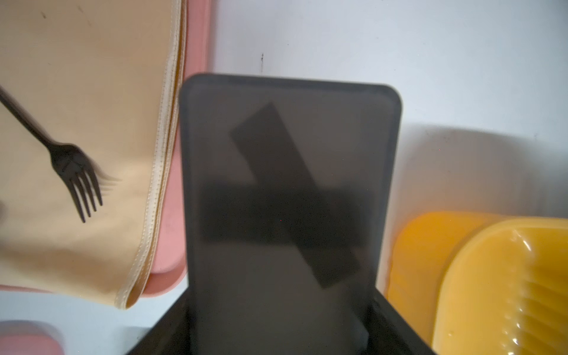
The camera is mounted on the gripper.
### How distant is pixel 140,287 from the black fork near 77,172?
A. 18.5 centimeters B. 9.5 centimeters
B

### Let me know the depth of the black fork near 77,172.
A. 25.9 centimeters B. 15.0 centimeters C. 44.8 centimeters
B

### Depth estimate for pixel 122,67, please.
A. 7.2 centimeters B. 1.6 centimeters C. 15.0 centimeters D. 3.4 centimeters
C

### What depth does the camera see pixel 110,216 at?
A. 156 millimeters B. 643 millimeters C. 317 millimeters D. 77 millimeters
A

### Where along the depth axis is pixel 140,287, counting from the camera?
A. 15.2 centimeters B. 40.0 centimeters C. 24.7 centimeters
A

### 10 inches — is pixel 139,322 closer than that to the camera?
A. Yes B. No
A

